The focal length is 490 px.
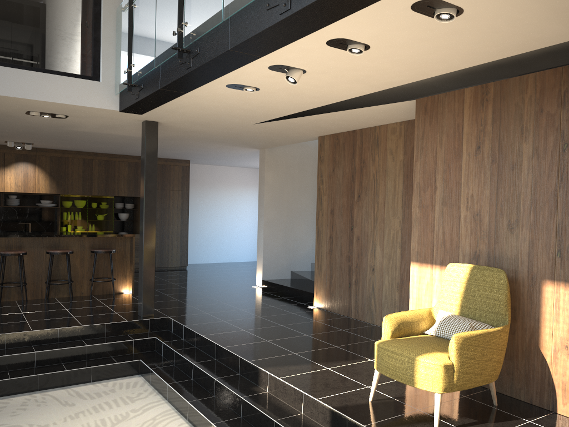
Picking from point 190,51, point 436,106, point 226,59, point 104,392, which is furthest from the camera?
point 104,392

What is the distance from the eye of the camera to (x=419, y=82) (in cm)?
558

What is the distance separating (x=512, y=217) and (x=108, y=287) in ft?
21.8

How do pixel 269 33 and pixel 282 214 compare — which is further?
pixel 282 214

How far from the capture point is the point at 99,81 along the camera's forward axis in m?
6.02

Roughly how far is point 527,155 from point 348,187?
3.28 m

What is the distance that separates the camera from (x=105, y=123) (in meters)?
7.08

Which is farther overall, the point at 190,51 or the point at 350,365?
the point at 350,365

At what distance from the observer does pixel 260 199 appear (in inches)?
380

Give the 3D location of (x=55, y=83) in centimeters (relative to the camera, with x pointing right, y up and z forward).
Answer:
(-264, 157, 568)

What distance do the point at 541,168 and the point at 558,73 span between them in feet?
2.45

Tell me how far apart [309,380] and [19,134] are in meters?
6.83

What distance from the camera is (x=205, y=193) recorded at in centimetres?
1344

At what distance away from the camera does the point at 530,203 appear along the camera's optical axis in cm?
402

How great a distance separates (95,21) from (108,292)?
447cm

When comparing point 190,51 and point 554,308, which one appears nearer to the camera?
point 554,308

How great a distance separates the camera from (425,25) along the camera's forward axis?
3061mm

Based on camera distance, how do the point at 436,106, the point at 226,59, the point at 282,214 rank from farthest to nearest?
the point at 282,214 > the point at 436,106 > the point at 226,59

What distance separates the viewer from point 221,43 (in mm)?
3685

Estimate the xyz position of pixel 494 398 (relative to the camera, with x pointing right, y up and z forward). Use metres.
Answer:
(1.68, -1.43, 3.95)

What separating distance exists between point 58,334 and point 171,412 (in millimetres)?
2029

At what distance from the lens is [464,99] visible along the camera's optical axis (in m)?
4.56

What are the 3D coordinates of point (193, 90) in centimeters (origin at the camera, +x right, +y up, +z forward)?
(-91, 130, 495)
